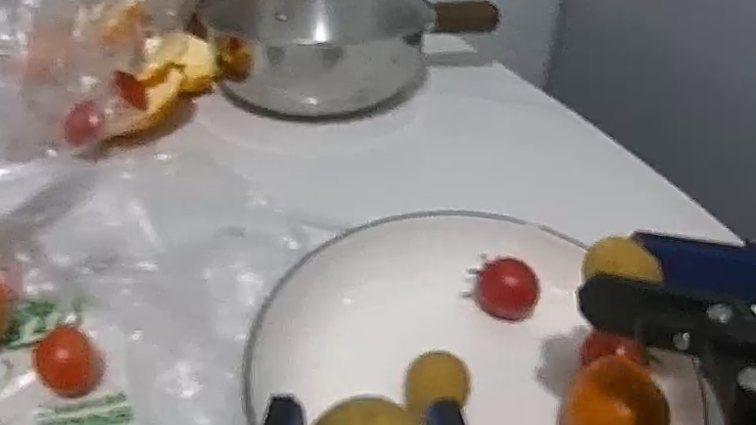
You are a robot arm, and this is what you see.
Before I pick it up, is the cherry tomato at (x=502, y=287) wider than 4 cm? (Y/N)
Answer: N.
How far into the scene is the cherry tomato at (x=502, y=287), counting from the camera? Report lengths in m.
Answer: 0.25 m.
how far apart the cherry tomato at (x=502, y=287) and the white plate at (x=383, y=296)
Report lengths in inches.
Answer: 2 in.
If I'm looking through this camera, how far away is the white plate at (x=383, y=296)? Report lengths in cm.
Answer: 27 cm.
